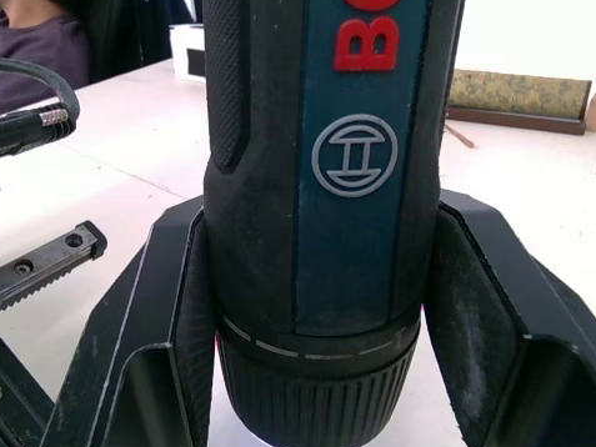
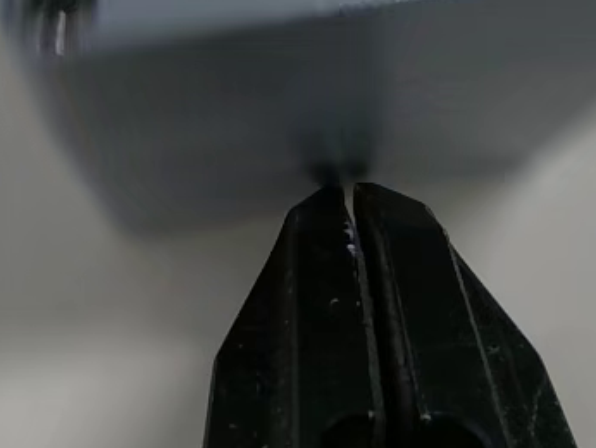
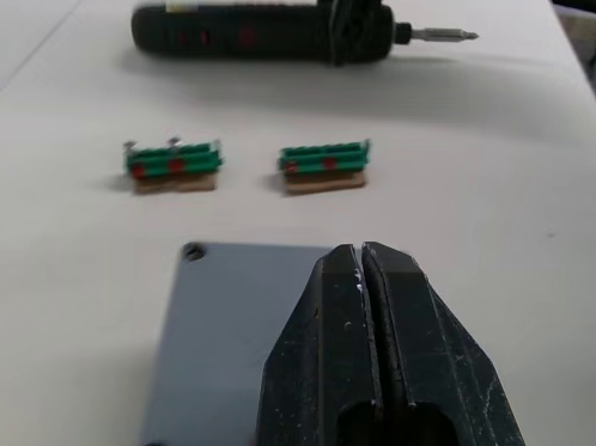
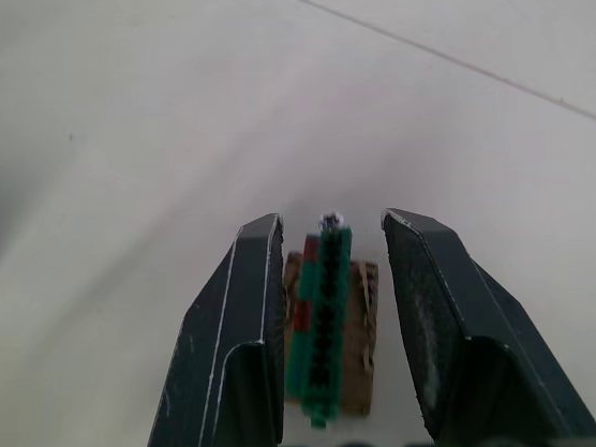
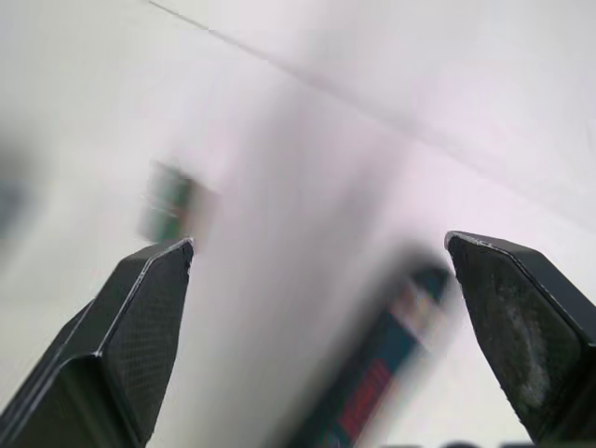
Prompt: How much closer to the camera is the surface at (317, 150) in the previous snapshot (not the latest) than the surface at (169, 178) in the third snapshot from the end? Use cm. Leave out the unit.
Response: 7.8

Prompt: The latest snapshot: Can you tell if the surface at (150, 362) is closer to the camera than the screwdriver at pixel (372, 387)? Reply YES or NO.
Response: YES

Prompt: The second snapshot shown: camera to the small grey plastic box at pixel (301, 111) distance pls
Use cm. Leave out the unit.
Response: 7.1

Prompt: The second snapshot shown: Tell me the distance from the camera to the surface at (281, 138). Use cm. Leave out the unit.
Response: 7.7

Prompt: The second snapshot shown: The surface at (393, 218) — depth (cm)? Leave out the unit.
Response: 7.9

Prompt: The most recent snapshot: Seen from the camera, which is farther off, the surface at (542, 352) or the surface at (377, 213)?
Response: surface at (377, 213)

